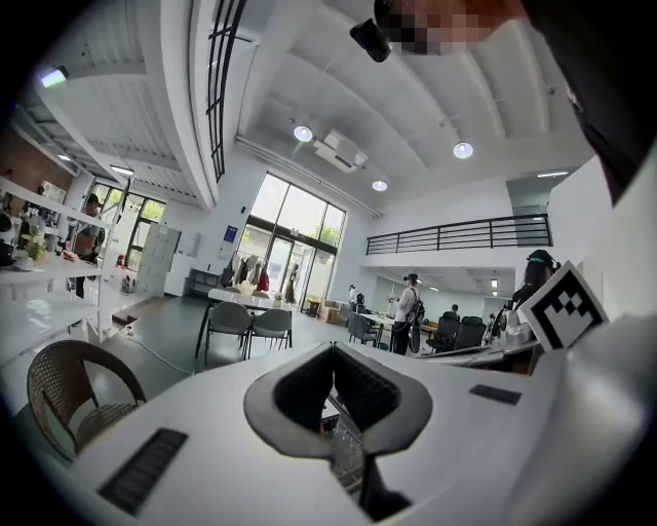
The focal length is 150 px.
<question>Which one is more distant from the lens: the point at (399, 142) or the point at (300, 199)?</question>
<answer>point at (300, 199)</answer>
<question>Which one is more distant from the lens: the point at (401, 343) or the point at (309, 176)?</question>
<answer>point at (309, 176)</answer>
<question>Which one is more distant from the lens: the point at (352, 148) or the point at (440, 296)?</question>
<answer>point at (440, 296)</answer>
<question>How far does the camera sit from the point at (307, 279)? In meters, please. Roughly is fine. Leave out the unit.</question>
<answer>5.4</answer>
